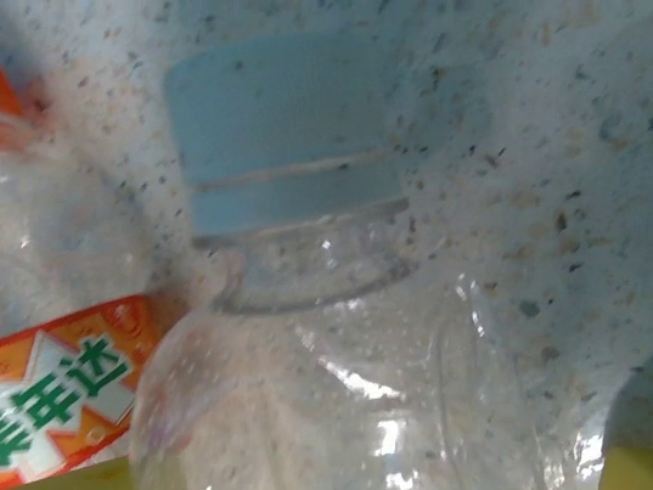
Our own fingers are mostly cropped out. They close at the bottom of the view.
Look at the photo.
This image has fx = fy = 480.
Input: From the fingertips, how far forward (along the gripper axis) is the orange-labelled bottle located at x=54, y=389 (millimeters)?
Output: 15 millimeters forward.
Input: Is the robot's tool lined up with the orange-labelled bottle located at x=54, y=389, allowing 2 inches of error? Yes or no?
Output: No.
